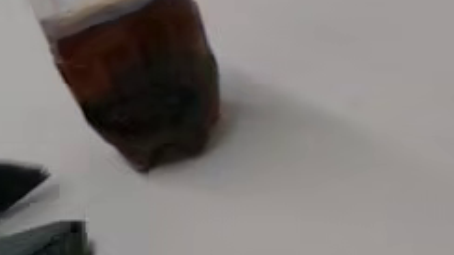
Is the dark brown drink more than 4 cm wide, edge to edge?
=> yes
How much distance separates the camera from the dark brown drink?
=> 33.1 cm.
